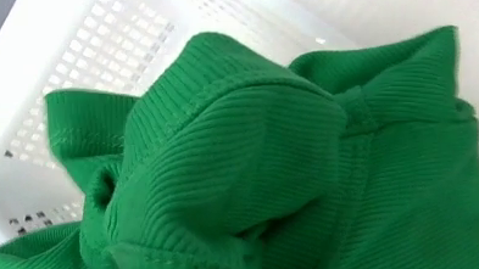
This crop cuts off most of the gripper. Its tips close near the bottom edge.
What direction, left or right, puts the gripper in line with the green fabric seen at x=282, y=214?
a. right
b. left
a. right
